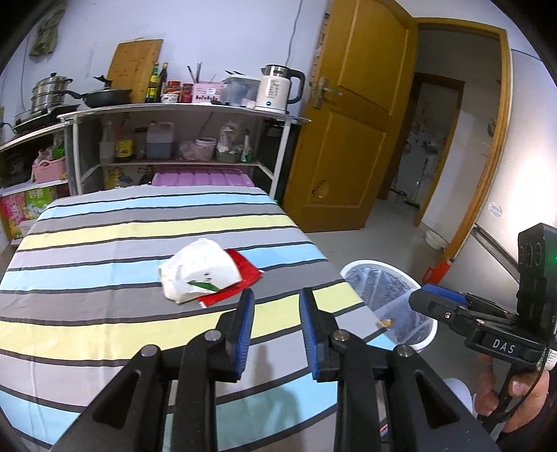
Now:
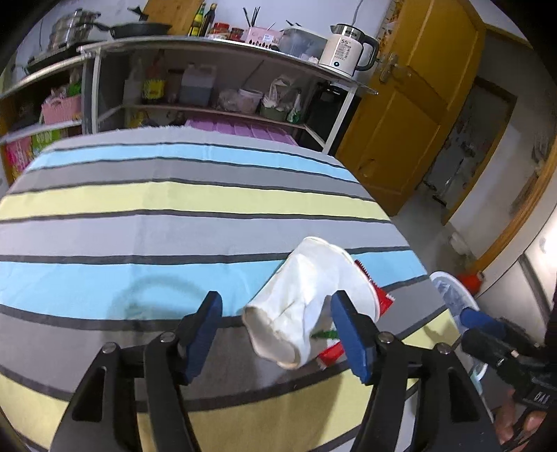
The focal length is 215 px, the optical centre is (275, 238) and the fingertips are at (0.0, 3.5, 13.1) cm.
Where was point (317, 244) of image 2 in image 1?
[199, 242]
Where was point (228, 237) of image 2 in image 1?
[163, 247]
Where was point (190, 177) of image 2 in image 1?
[145, 218]
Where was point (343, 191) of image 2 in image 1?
[253, 212]
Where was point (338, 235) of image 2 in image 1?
[236, 240]
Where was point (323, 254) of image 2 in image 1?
[199, 246]
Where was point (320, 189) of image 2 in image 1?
[233, 213]
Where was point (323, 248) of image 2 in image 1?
[202, 243]
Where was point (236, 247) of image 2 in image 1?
[165, 252]
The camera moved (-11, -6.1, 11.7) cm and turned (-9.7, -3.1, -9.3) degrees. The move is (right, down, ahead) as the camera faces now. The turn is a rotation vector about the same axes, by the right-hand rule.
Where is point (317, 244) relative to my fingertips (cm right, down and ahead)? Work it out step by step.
Same point in image 1: (199, 242)
Lens distortion: small
With the camera's turn undone = (199, 242) rotated by (9.7, 3.1, 9.3) degrees = (214, 194)
Shift in x = 214 - 317 = -103 px
Pixels from centre = 214 - 275 = -61 px
Depth = (focal length · move right - pixels from centre · move ahead) / shift = (215 · (-11) - (-61) · 11.7) / (-103) = (-2365 - (-713.7)) / (-103) = -1651.3 / (-103) = 16.0 cm
Right of the camera = (x - centre x) · depth / focal length = (317 - 275) · 16.0 / 215 = 3.1 cm
Down from the camera = (y - centre y) · depth / focal length = (244 - 238) · 16.0 / 215 = 0.4 cm
From the fingertips = (right, down, depth) - fingertips = (3.1, 0.4, 16.0) - (0.0, 3.5, 13.1) = (3.1, -3.1, 2.9) cm
If I closed now, would that point be between the fingertips? no
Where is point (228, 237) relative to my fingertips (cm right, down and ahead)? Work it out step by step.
Same point in image 1: (163, 247)
Lens distortion: too large to triangulate
Estimated depth ≈ 18.1 cm
Right of the camera = (x - centre x) · depth / focal length = (228 - 275) · 18.1 / 215 = -4.0 cm
Down from the camera = (y - centre y) · depth / focal length = (237 - 238) · 18.1 / 215 = -0.1 cm
From the fingertips = (right, down, depth) - fingertips = (-4.0, -0.1, 18.1) - (0.0, 3.5, 13.1) = (-4.0, -3.6, 5.0) cm
If I closed now, would that point be between the fingertips? no
